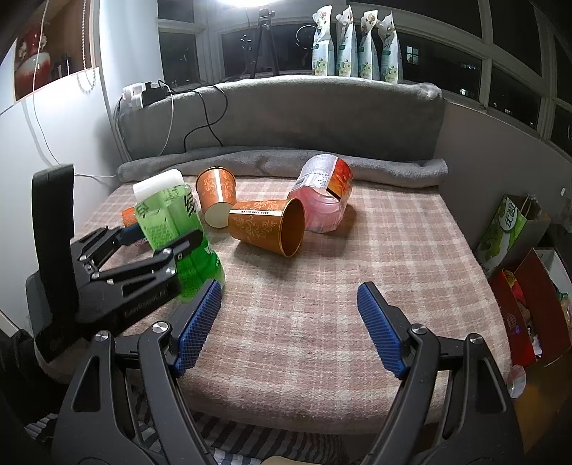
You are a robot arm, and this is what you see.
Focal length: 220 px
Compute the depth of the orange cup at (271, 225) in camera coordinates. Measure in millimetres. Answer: From the viewpoint of this photo, the orange cup at (271, 225) is 241 millimetres away.
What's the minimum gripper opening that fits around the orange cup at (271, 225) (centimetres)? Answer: The orange cup at (271, 225) is roughly 5.7 centimetres across.
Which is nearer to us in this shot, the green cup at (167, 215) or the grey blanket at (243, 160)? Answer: Of the green cup at (167, 215) and the grey blanket at (243, 160), the camera is closer to the green cup.
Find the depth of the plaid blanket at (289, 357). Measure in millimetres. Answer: The camera sees the plaid blanket at (289, 357) at a depth of 177 millimetres.
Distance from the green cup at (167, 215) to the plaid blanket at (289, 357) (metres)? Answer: The green cup at (167, 215) lies at a distance from the plaid blanket at (289, 357) of about 0.163 metres.
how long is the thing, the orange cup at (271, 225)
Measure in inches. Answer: Measured along its longest side, the orange cup at (271, 225) is about 3.8 inches.
